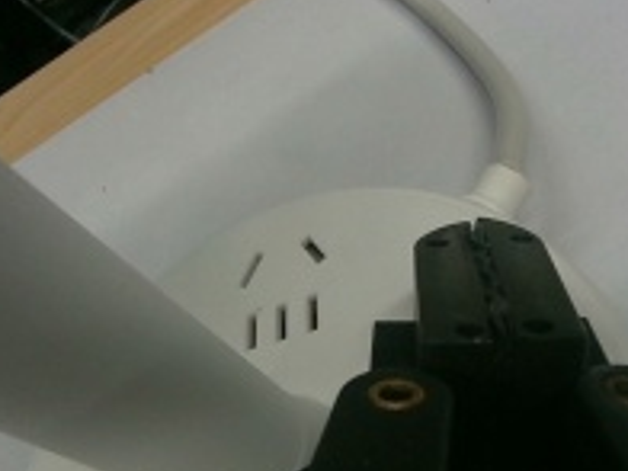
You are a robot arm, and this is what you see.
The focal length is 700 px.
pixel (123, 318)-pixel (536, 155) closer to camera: pixel (123, 318)
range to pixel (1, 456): 19 cm
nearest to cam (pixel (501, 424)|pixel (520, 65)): pixel (501, 424)
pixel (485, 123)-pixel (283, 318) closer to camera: pixel (283, 318)
